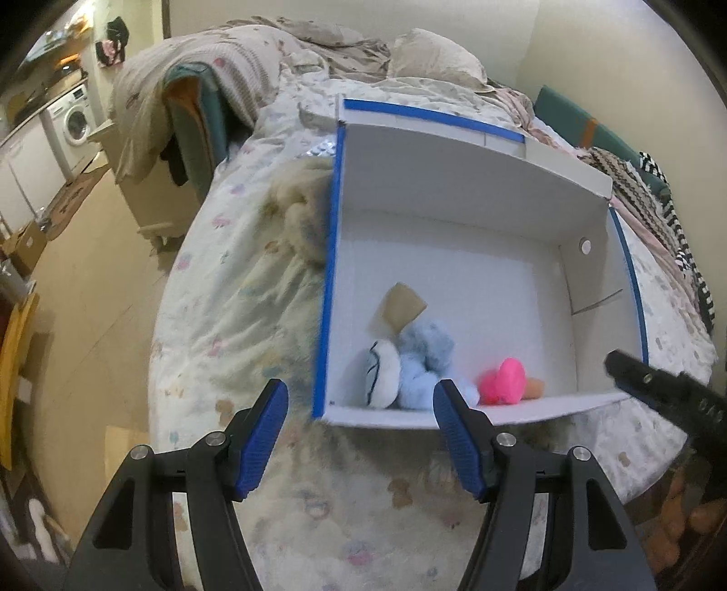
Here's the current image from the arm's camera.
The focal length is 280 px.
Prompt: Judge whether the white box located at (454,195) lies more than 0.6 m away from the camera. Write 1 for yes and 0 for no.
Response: 0

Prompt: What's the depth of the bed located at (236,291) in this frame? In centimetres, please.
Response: About 28.8 cm

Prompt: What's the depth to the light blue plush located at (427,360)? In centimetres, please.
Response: About 24.0 cm

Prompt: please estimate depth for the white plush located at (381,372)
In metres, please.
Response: About 0.218 m

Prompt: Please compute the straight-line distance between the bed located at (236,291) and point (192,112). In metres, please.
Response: About 0.337 m

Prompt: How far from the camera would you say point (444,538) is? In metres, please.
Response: About 0.182 m

